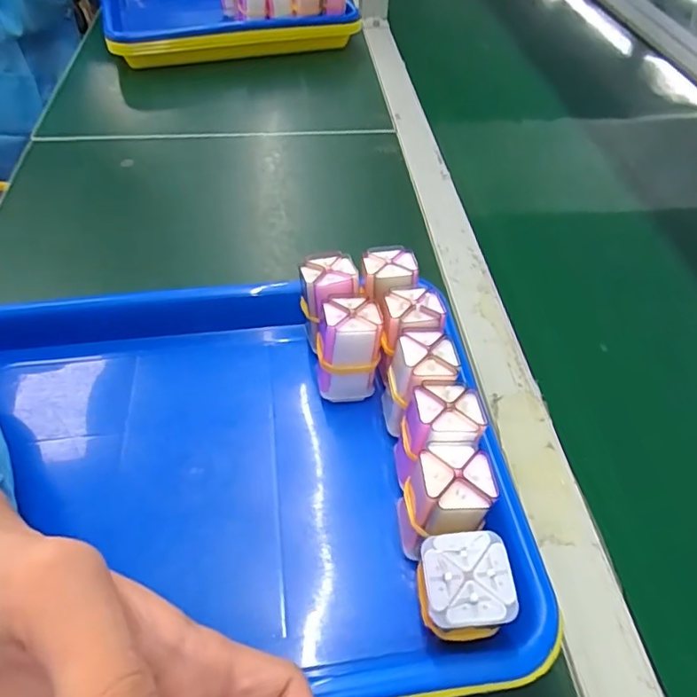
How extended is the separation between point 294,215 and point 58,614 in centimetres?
42.9

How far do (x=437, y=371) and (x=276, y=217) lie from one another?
0.29m

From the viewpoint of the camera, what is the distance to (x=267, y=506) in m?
0.28

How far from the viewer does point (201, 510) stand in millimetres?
288

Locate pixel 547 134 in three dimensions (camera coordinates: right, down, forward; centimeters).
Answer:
(23.3, -25.1, 61.9)

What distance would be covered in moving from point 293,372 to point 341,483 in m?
0.08

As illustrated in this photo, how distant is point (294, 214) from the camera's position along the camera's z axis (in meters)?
0.51

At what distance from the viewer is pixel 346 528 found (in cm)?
27.8

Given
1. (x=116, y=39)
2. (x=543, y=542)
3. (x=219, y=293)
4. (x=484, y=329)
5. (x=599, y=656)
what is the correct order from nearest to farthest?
(x=599, y=656)
(x=543, y=542)
(x=219, y=293)
(x=484, y=329)
(x=116, y=39)

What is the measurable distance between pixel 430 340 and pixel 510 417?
0.11 meters

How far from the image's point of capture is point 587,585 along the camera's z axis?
293mm

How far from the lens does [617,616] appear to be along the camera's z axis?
0.933 feet

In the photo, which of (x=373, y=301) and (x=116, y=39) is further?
(x=116, y=39)

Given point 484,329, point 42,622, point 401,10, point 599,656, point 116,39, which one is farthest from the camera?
point 401,10

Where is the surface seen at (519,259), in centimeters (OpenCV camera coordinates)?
(15.8, -8.2, 48.8)

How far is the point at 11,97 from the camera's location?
3.075ft

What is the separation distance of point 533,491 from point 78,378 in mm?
302

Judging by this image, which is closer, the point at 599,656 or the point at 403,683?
the point at 403,683

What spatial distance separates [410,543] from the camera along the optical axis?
267mm

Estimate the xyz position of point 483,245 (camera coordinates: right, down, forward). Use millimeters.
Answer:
(127, -97, 498)

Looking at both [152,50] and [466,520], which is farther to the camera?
[152,50]

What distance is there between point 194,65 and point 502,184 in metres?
0.45

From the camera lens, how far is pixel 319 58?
739 millimetres
